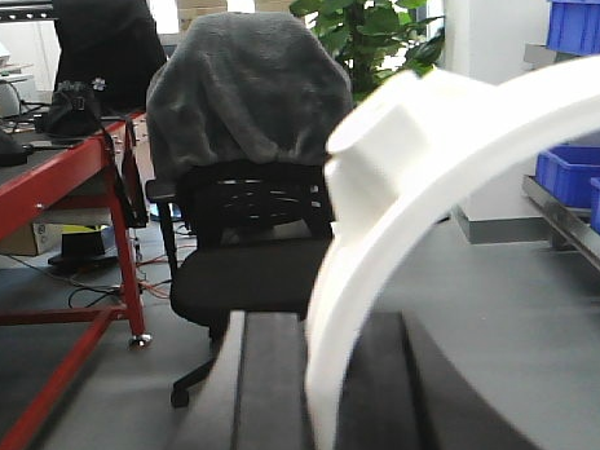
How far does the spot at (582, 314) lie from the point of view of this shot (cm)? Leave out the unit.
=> 217.4
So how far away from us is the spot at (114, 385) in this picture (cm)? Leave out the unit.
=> 206.9
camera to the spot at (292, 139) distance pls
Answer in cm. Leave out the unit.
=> 197.2
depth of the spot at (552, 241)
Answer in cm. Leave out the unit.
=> 267.1
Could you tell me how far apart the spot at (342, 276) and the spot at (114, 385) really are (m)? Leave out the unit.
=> 2.128
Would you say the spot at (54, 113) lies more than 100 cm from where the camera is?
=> Yes.
